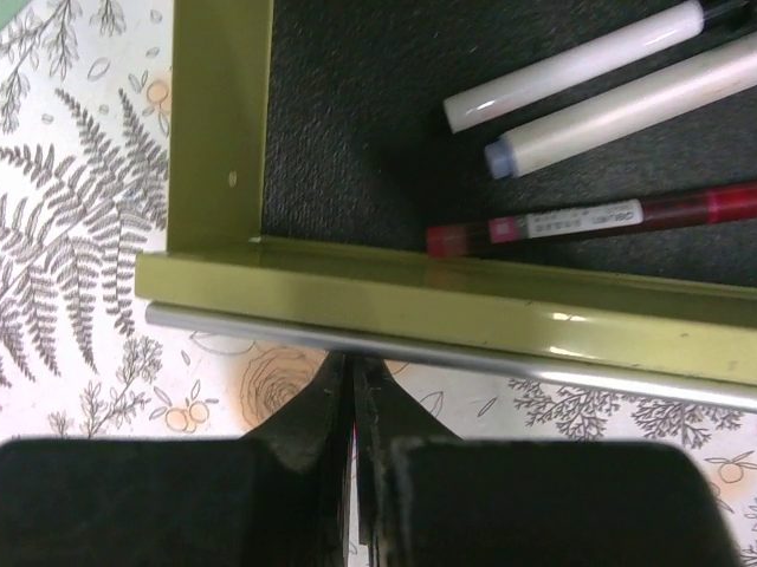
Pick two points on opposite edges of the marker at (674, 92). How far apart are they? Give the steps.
Physical span: about 1.3 cm
Opposite edges: (665, 69), (683, 113)
Span in pixels = sqrt((683 - 665)^2 + (113 - 69)^2) = 48 px
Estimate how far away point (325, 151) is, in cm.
16.3
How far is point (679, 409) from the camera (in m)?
0.162
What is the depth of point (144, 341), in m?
0.200
